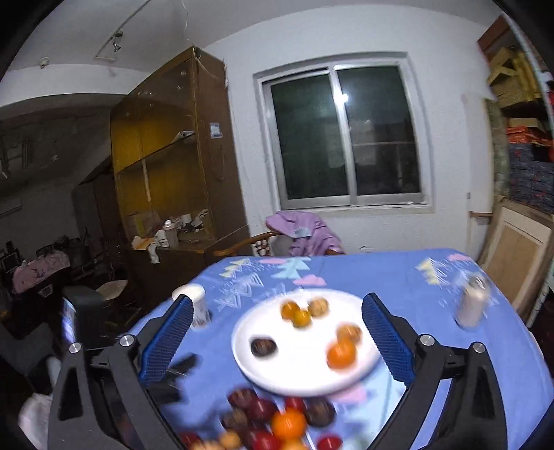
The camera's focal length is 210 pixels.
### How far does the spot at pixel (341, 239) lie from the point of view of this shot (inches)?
57.3 inches

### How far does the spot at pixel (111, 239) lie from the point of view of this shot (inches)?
60.3 inches

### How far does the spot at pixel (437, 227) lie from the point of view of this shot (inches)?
45.7 inches

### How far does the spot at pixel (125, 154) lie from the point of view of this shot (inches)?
58.9 inches

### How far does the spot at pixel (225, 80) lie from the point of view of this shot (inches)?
50.9 inches

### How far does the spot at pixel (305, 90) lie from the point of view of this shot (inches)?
52.2 inches

